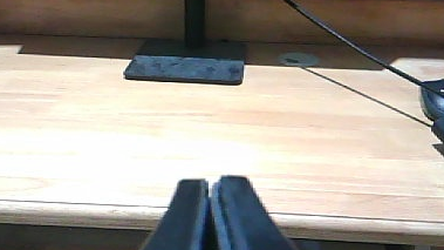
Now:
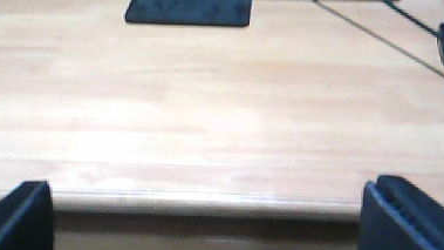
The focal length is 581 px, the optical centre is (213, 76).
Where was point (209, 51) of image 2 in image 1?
[203, 100]
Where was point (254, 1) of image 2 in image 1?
[247, 67]
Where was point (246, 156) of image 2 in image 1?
hidden
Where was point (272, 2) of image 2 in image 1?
[263, 68]
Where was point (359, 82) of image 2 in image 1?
[346, 127]
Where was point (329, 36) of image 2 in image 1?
[318, 93]
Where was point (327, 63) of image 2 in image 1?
[316, 113]
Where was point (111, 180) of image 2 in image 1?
[105, 195]
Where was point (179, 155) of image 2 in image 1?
[172, 177]
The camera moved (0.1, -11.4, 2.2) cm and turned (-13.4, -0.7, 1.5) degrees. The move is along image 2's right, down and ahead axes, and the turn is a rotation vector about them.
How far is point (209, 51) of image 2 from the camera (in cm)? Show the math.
Same point in image 1: (203, 100)
Lens distortion: small
Without the rotation = (203, 100) rotated by (13.4, 0.7, -1.5) degrees = (209, -37)
Disparity in y = -37 - 51 = -88 px
Pixels from centre = -37 - 76 = -113 px
Depth = (focal length × move down - pixels from centre × move ahead) / disparity = (581 × (-11.4) - (-113) × 2.2) / (-88) = (-6623.4 - (-248.6)) / (-88) = -6374.8 / (-88) = 72.4 cm
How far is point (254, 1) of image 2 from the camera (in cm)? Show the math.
Same point in image 1: (247, 67)
Lens distortion: small
Without the rotation = (247, 67) rotated by (13.4, 0.7, -1.5) degrees = (253, -73)
Disparity in y = -73 - 1 = -74 px
Pixels from centre = -73 - 76 = -149 px
Depth = (focal length × move down - pixels from centre × move ahead) / disparity = (581 × (-11.4) - (-149) × 2.2) / (-74) = (-6623.4 - (-327.8)) / (-74) = -6295.6 / (-74) = 85.1 cm
